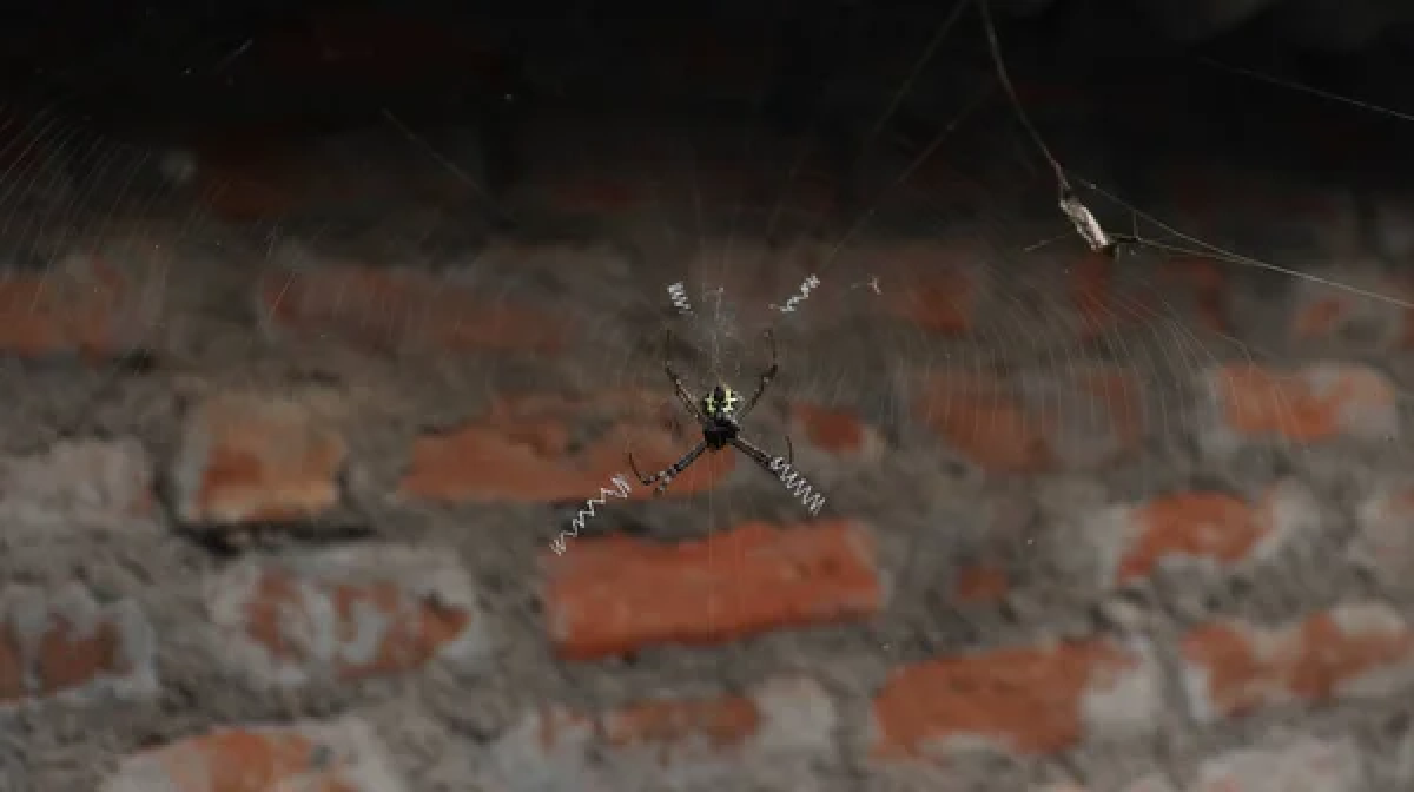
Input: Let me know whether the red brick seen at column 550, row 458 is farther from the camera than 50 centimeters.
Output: yep
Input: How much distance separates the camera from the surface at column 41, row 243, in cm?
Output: roughly 103 centimeters
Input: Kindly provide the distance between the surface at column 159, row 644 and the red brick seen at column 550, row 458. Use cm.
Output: roughly 27 centimeters
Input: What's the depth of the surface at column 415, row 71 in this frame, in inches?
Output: roughly 41 inches
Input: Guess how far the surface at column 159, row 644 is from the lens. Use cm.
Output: roughly 105 centimeters
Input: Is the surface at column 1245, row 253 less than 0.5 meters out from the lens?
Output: nope
